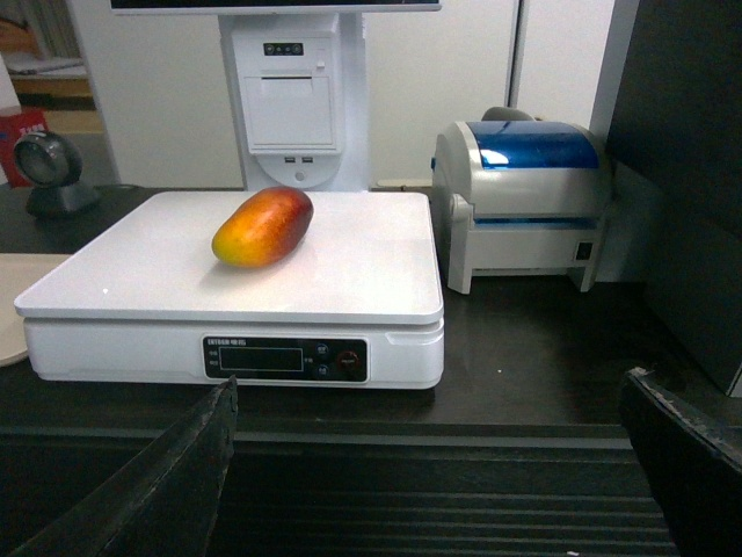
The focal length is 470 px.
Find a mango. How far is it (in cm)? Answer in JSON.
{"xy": [263, 228], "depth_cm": 40.2}
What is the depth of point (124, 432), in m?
0.388
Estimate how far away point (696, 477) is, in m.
0.078
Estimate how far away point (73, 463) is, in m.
0.405
